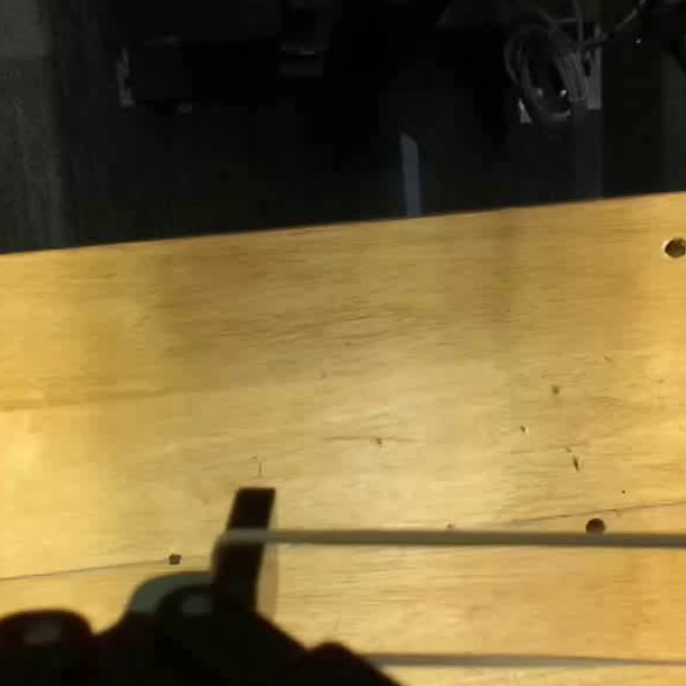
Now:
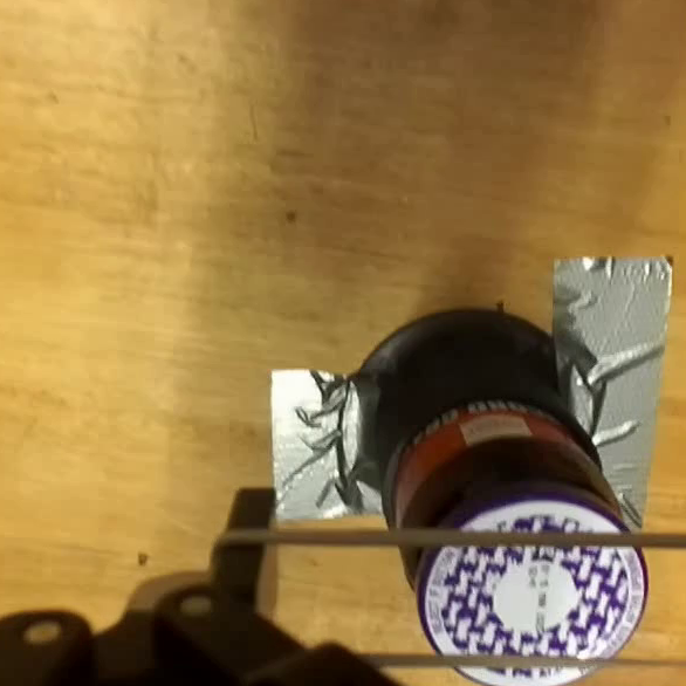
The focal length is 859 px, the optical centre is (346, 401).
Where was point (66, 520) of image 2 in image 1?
out of view
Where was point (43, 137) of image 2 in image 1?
out of view
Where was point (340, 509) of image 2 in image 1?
out of view
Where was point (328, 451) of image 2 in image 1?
out of view
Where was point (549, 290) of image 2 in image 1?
out of view
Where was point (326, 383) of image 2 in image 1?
out of view
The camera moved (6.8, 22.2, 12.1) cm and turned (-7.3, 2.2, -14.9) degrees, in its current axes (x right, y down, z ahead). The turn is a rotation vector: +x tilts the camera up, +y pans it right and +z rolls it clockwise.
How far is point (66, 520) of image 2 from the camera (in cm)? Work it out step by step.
In image 1: out of view, so can't triangulate
Depth by eye ≈ 37.9 cm
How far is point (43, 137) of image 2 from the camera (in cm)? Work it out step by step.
In image 1: out of view, so can't triangulate
Depth by eye ≈ 33.1 cm
